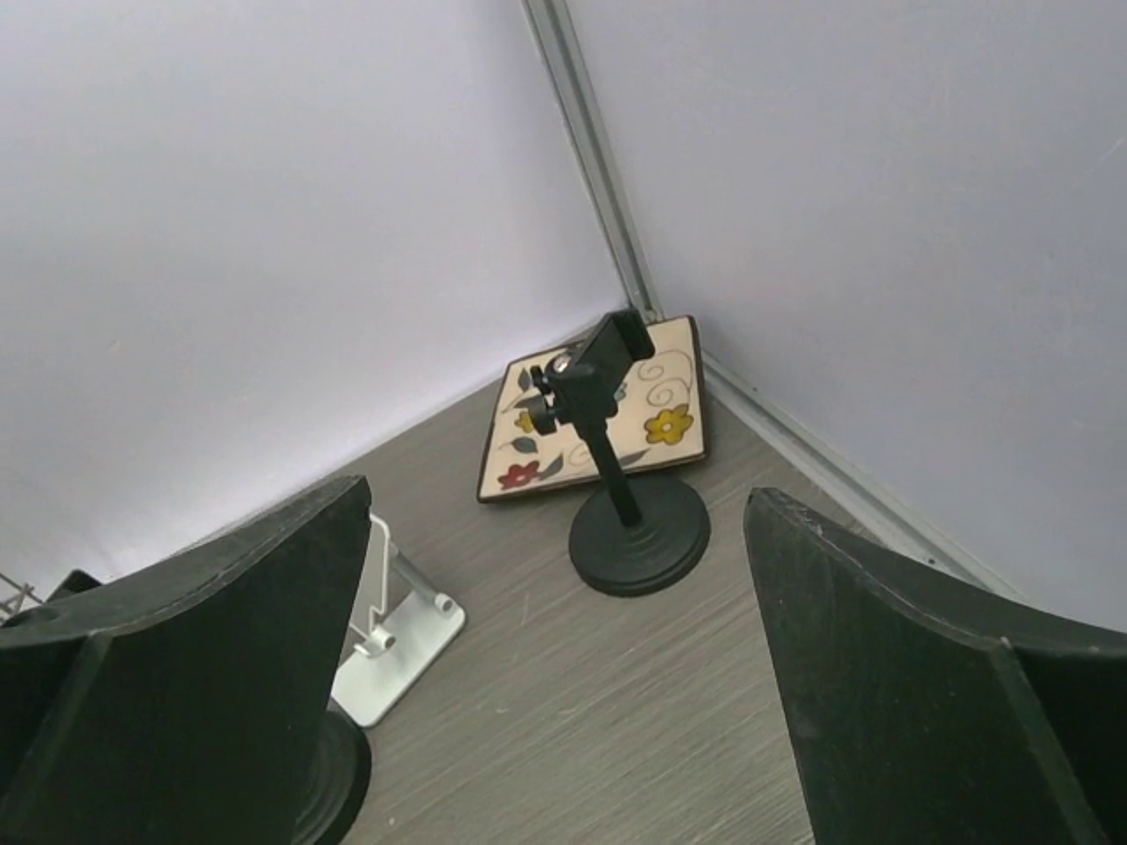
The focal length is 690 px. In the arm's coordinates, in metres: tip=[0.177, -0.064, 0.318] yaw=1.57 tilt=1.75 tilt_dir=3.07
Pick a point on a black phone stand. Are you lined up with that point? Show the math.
Black phone stand: pixel (643, 529)
Spot straight below the gripper: below the image
Offset right in the image ≈ -0.045 m
Offset up in the image ≈ 0.248 m
Image right, in the arm's axes = (cos(yaw), sin(yaw)) = (cos(1.57), sin(1.57)) = (0.001, 1.000)
Image up, in the arm's axes = (-sin(yaw), cos(yaw)) = (-1.000, 0.001)
Move = offset right * image right + offset up * image up = -0.045 * (0.001, 1.000) + 0.248 * (-1.000, 0.001) = (-0.248, -0.045) m
New position = tip + move = (0.177, -0.064) + (-0.248, -0.045) = (-0.071, -0.109) m
Length of the move = sqrt((-0.248)^2 + (-0.045)^2) = 0.252 m
Lined up (within 0.02 m)? 0.252 >= 0.02, so no
